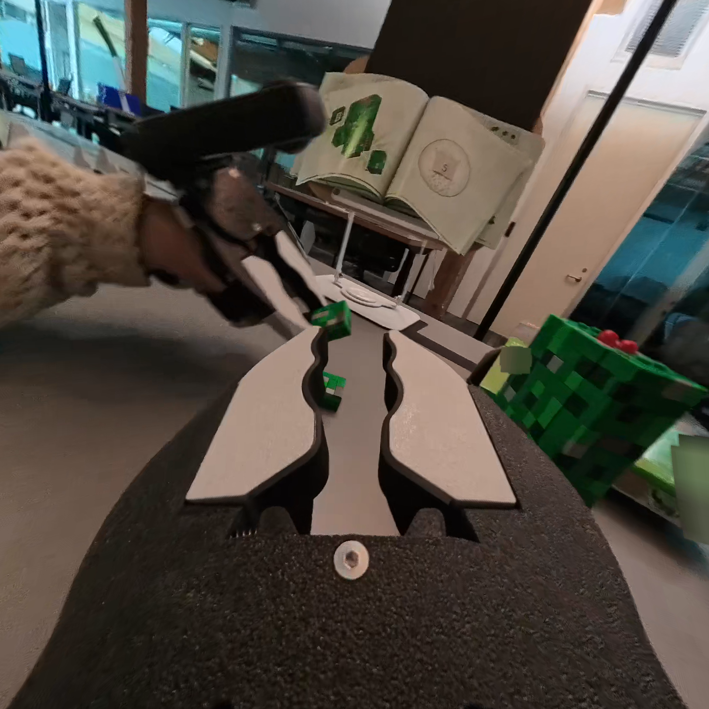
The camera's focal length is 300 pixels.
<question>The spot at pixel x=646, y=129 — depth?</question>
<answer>8.7 feet</answer>
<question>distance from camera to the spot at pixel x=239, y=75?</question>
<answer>15.3 feet</answer>
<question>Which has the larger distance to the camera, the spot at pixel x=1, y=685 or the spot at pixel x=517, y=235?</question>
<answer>The spot at pixel x=517, y=235</answer>
